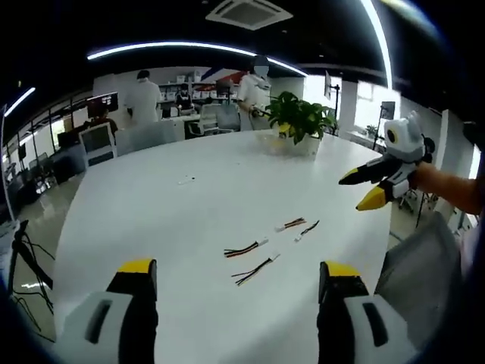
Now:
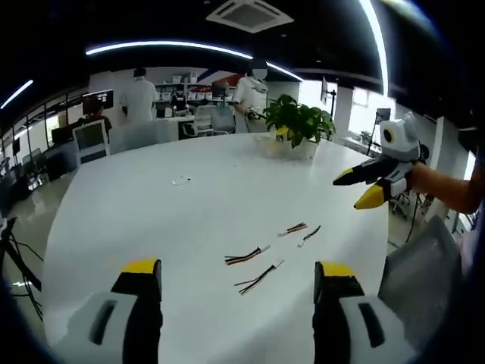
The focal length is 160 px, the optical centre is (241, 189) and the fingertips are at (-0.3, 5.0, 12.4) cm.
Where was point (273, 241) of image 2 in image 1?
[270, 236]
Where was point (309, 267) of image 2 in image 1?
[307, 262]
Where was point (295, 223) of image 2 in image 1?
[293, 218]
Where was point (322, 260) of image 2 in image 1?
[327, 260]
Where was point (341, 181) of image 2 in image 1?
[346, 181]
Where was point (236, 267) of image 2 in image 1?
[234, 259]
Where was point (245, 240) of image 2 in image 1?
[244, 235]
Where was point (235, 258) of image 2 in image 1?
[233, 252]
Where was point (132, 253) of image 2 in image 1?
[137, 250]
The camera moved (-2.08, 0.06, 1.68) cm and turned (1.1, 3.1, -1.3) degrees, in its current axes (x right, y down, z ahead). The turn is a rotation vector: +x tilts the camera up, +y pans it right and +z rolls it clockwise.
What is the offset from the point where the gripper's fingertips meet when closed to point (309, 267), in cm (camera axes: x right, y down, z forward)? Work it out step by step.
Match in image 1: (307, 262)
Lens distortion: too large to triangulate
Depth ≈ 24.6 cm
Right of the camera ≈ 12.4 cm
Down from the camera ≈ 14.1 cm
From the fingertips = (right, down, depth) - fingertips = (12.4, 14.1, 24.6) - (-0.3, 5.0, 12.4) = (12.7, 9.1, 12.2) cm
Between the fingers? no
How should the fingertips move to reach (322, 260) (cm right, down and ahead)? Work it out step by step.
Match in image 1: (327, 260)
Lens distortion: too large to triangulate
Depth ≈ 25.8 cm
Right of the camera ≈ 15.7 cm
Down from the camera ≈ 13.7 cm
From the fingertips = (right, down, depth) - fingertips = (15.7, 13.7, 25.8) - (-0.3, 5.0, 12.4) = (16.0, 8.7, 13.4) cm
Between the fingers? no
